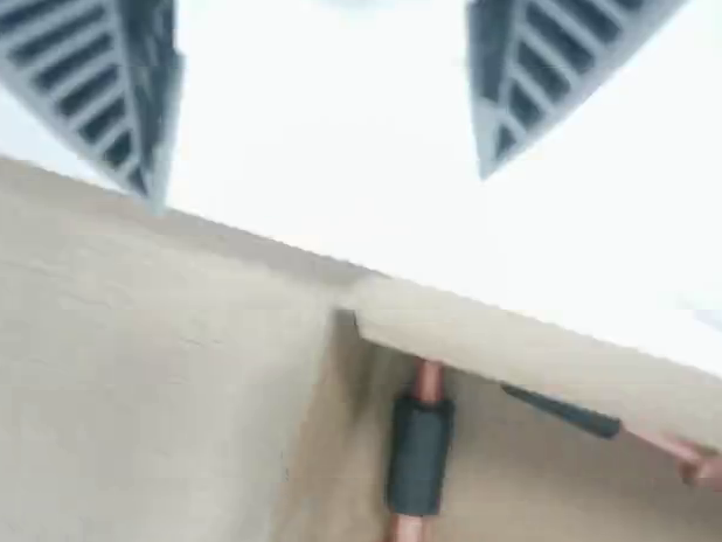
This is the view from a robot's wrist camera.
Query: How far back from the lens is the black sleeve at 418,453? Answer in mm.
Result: I'd say 245 mm.
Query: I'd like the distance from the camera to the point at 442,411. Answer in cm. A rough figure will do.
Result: The point at 442,411 sits about 25 cm away.
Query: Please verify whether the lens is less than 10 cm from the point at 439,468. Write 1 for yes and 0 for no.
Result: 0
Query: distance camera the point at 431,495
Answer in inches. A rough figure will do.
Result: About 10 in from the camera.
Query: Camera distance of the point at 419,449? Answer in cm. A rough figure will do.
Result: It's 24 cm away.
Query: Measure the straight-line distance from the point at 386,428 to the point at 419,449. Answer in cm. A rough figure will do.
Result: It's about 2 cm.
